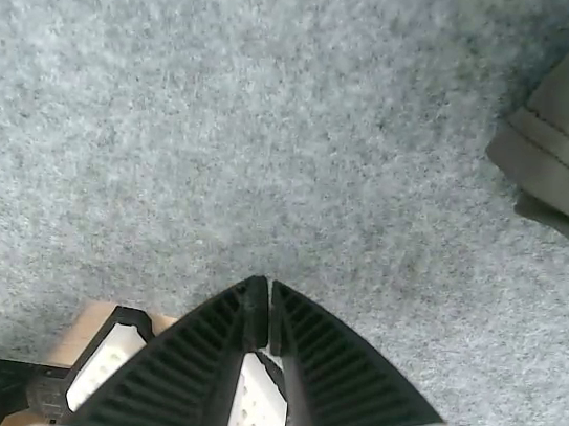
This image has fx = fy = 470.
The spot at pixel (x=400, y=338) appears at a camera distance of 21.7 centimetres.
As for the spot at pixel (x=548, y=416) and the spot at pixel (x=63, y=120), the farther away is the spot at pixel (x=548, y=416).
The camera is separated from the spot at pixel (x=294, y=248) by 19.7 centimetres.
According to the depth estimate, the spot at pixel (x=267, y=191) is 18.5 centimetres from the camera.
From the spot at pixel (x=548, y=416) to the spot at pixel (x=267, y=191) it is 18.6 centimetres.
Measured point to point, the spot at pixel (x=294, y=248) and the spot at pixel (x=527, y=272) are 9.7 centimetres apart.
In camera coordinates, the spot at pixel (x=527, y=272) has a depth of 19.3 centimetres.
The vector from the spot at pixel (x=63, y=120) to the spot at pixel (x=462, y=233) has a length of 16.0 centimetres.
